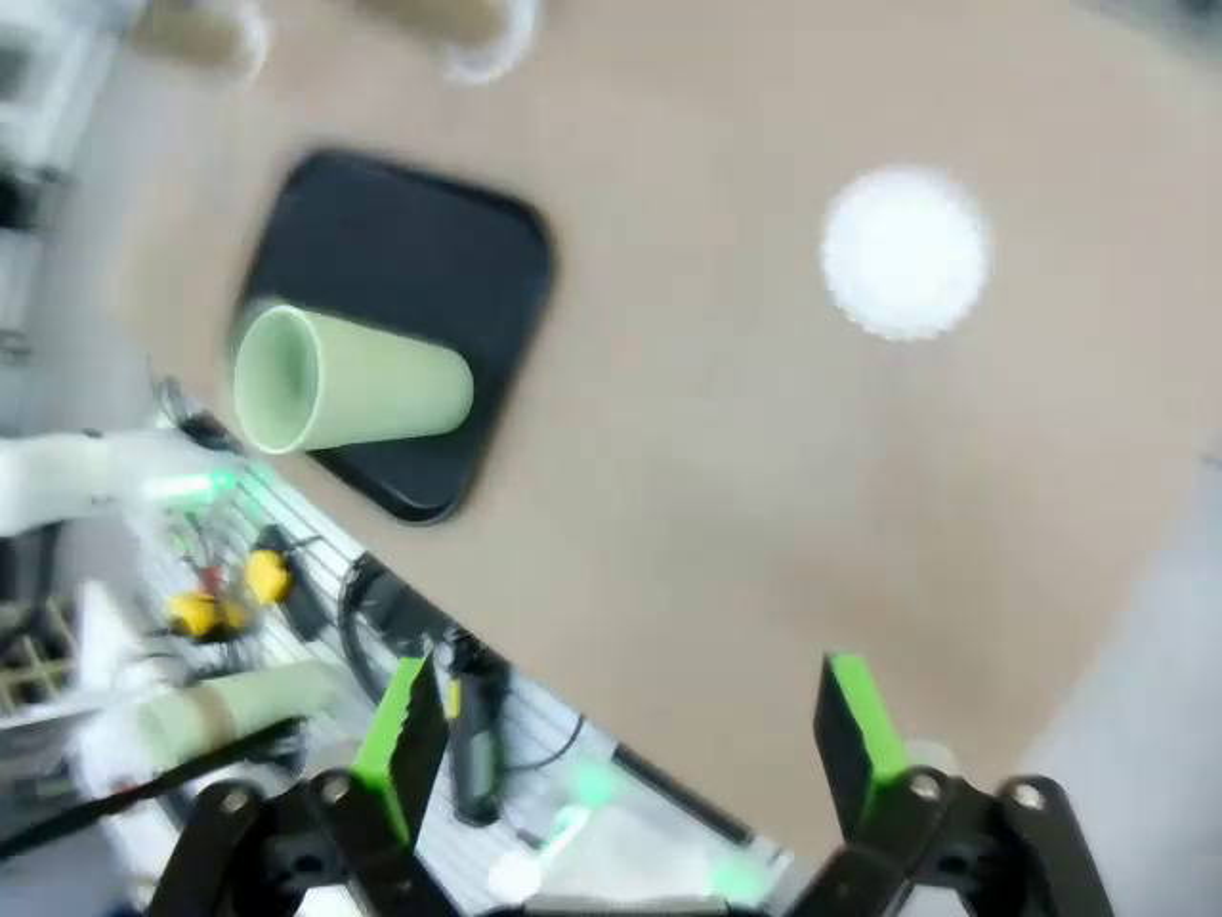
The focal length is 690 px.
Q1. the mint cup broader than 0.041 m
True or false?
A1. True

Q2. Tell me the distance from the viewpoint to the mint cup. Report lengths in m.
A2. 0.376 m

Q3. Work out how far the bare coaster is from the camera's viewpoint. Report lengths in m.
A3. 0.369 m

